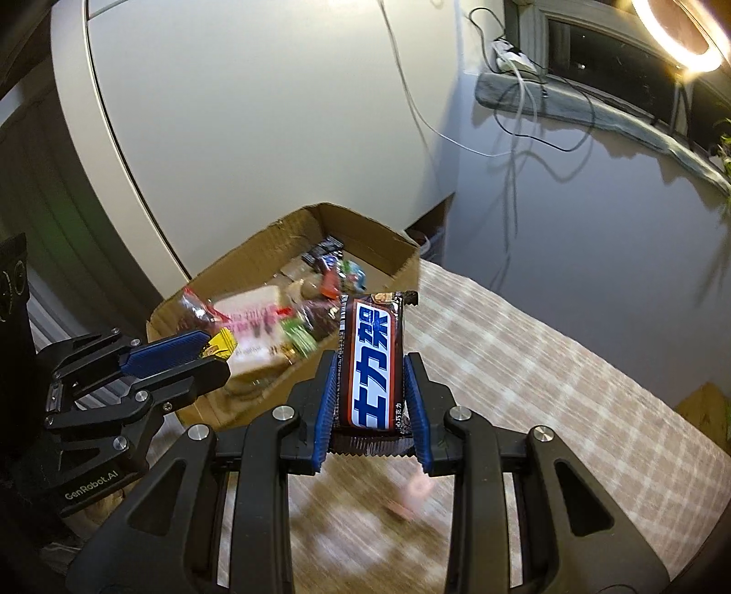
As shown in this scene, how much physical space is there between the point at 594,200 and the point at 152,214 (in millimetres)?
734

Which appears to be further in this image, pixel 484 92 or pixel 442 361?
pixel 484 92

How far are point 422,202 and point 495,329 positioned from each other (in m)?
0.415

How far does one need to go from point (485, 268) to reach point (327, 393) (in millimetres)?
775

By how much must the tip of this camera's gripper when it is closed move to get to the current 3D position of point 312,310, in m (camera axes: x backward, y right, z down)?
(-0.124, -0.051, -0.015)

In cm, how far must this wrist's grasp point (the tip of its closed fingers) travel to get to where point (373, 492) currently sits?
12.7

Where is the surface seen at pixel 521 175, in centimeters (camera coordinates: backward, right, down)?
(-52.7, 35.0, -25.5)

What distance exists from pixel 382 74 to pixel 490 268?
1.963ft

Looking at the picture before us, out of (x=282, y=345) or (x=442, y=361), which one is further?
(x=442, y=361)

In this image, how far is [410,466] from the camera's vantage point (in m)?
0.185

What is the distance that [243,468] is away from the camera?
0.173 ft

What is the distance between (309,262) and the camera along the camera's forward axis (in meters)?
0.341

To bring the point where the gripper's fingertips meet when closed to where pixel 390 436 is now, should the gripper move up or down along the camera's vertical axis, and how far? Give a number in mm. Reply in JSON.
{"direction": "down", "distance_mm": 23}

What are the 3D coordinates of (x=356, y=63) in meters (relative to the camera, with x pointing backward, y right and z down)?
(-0.302, -0.015, -0.317)

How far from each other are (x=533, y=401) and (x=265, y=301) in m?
0.273

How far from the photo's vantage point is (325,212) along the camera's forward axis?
344mm

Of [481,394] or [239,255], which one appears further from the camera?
[239,255]

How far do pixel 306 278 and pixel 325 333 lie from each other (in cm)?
8.6

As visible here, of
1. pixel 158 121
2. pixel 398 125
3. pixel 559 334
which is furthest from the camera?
pixel 398 125

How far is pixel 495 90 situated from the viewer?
428 mm

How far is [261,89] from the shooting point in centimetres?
24.0

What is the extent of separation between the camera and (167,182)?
0.720 feet

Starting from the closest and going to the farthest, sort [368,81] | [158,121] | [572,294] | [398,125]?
[158,121] < [368,81] < [398,125] < [572,294]

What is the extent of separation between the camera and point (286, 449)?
0.065 metres

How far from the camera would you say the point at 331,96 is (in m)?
0.311

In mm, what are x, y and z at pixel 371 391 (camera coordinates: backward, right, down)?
(-103, 2, 40)

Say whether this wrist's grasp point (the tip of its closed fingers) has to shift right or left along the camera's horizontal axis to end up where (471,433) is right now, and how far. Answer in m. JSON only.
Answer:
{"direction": "right", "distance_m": 0.028}
